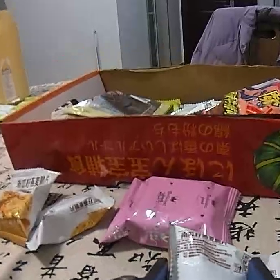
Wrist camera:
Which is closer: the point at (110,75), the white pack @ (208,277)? the white pack @ (208,277)
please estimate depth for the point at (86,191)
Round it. 28 centimeters
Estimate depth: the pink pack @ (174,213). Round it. 19 centimeters
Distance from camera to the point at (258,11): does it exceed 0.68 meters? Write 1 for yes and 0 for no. 1
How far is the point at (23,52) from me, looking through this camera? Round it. 321 centimeters
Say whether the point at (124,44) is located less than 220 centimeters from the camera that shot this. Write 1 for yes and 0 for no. 0
